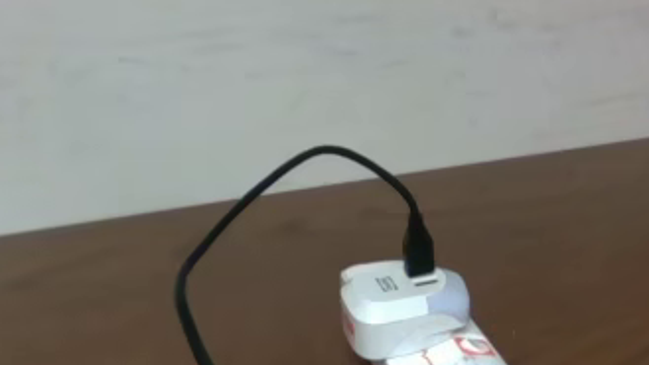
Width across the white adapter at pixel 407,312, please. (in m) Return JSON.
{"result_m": 0.066}
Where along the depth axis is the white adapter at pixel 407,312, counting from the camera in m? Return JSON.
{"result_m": 0.337}
